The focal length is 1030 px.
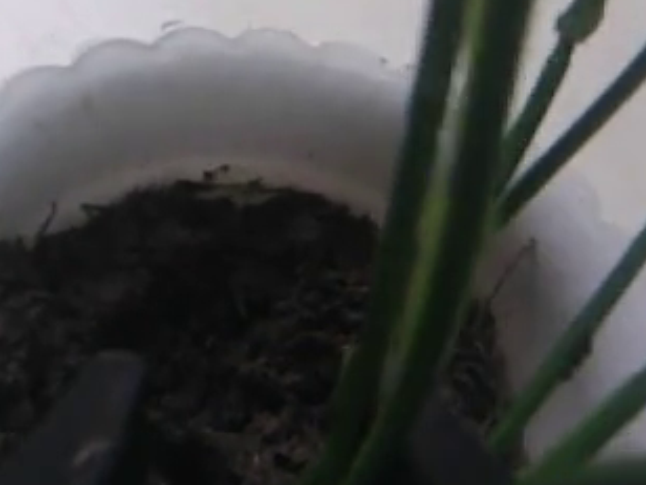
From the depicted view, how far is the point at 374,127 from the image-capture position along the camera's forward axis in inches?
6.17

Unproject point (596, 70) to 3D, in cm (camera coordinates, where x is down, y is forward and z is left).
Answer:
(-4.4, 26.7, -7.0)

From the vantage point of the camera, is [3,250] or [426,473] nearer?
[426,473]

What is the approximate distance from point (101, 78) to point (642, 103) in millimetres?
163

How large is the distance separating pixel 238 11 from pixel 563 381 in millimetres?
136

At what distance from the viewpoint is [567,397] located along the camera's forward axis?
152 millimetres

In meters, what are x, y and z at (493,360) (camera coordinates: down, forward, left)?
(0.017, 0.158, -0.025)

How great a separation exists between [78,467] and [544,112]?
186mm

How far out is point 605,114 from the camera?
261mm

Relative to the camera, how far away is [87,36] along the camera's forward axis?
237 mm

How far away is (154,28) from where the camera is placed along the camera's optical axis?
0.24 m

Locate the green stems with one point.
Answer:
[426,305]

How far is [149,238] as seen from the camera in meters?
0.15

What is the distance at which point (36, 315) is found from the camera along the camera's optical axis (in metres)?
0.14

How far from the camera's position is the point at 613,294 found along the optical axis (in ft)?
0.50

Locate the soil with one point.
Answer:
(133, 305)

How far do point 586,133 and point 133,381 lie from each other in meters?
0.17
